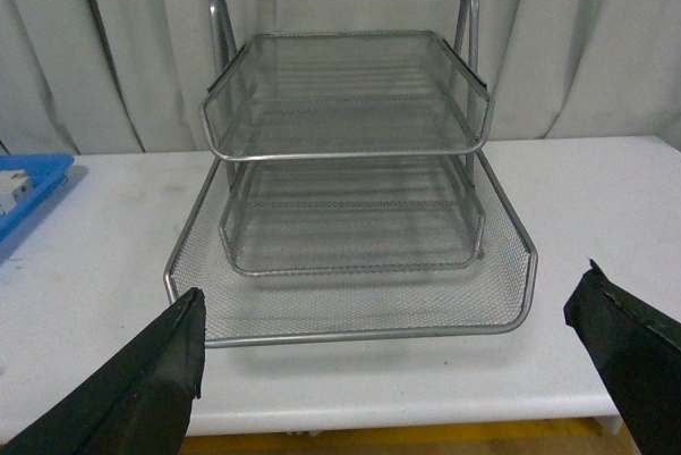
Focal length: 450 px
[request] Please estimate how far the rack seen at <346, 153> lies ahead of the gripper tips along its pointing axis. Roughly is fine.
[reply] ~27 centimeters.
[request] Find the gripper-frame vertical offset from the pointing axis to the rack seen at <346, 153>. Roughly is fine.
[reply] Down: 10 centimeters.
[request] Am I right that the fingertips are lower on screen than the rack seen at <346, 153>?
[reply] Yes.
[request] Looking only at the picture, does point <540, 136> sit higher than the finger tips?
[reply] Yes.
